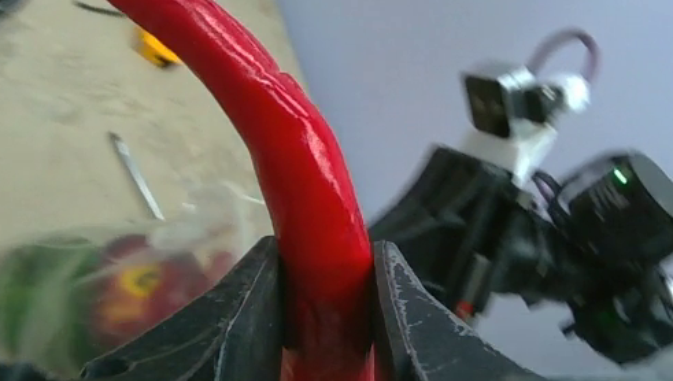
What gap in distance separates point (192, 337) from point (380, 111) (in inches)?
34.41

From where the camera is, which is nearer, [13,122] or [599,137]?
[13,122]

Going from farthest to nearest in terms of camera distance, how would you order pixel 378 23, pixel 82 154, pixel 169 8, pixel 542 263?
pixel 378 23, pixel 82 154, pixel 542 263, pixel 169 8

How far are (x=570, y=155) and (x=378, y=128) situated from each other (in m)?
0.296

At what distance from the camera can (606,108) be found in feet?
2.609

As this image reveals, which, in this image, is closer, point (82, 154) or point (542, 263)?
point (542, 263)

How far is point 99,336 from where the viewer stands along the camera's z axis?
0.331m

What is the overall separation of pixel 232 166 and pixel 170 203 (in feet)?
0.398

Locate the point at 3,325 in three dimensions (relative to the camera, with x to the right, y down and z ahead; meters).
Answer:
(-0.200, 0.081, 0.368)

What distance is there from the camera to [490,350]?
8.0 cm

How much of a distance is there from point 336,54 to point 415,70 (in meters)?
0.142

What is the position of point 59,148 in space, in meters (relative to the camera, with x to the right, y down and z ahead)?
(-0.222, -0.034, 0.481)

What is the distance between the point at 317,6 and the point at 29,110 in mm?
604

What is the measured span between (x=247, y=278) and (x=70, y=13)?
519 mm

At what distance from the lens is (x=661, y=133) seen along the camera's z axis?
0.768 m

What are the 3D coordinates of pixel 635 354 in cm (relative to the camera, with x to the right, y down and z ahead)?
(20.7, 11.3, 40.6)

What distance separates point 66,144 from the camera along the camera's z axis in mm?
487

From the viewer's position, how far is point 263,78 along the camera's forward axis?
0.387 feet

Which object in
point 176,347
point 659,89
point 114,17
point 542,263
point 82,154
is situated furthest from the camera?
point 659,89

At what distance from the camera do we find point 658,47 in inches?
29.92

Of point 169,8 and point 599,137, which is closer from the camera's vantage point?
point 169,8

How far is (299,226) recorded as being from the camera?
12.1 cm

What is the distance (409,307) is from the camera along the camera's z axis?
0.097 metres
